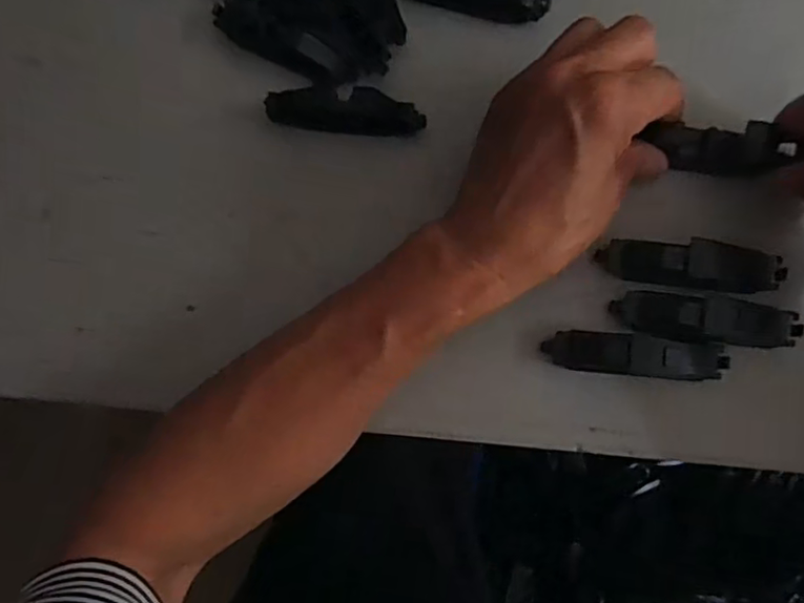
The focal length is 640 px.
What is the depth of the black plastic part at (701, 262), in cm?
29.2
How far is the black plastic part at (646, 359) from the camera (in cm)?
29.5
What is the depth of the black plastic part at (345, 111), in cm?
32.3
